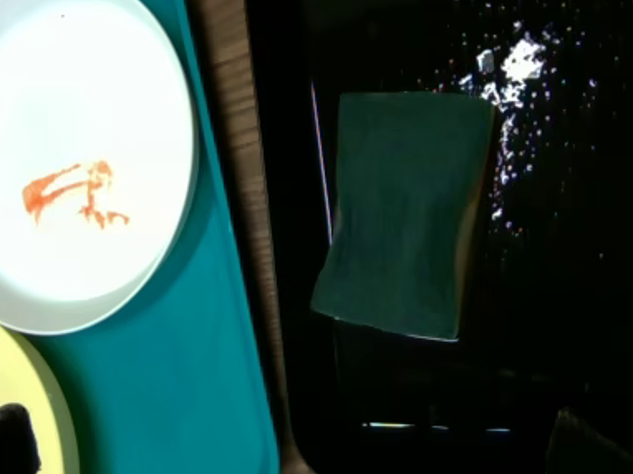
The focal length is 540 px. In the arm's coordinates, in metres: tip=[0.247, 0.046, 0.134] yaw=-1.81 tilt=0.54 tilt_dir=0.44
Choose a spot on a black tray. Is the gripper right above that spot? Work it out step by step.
Black tray: at (623, 191)
Spot straight below the gripper: (398, 325)
Error right in the image: about 0.078 m
Error up in the image: about 0.051 m
Image right, in the arm's axes = (cos(yaw), sin(yaw)) = (cos(-1.81), sin(-1.81)) = (-0.237, -0.972)
Image up, in the arm's axes = (-sin(yaw), cos(yaw)) = (0.972, -0.237)
Move = error right * image right + error up * image up = 0.078 * (-0.237, -0.972) + 0.051 * (0.972, -0.237) = (0.031, -0.088) m
New position = tip + move = (0.247, 0.046) + (0.031, -0.088) = (0.278, -0.042) m
Length of the move = sqrt(0.031^2 + (-0.088)^2) = 0.093 m
Lined up (within 0.02 m)? 0.093 >= 0.02, so no
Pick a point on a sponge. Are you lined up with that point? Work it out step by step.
Sponge: at (401, 214)
Spot straight below the gripper: (398, 325)
Error right in the image: about 0.001 m
Error up in the image: about 0.042 m
Image right, in the arm's axes = (cos(yaw), sin(yaw)) = (cos(-1.81), sin(-1.81)) = (-0.237, -0.972)
Image up, in the arm's axes = (-sin(yaw), cos(yaw)) = (0.972, -0.237)
Move = error right * image right + error up * image up = 0.001 * (-0.237, -0.972) + 0.042 * (0.972, -0.237) = (0.041, -0.011) m
New position = tip + move = (0.247, 0.046) + (0.041, -0.011) = (0.288, 0.035) m
Length of the move = sqrt(0.041^2 + (-0.011)^2) = 0.042 m
Lined up (within 0.02 m)? 0.042 >= 0.02, so no
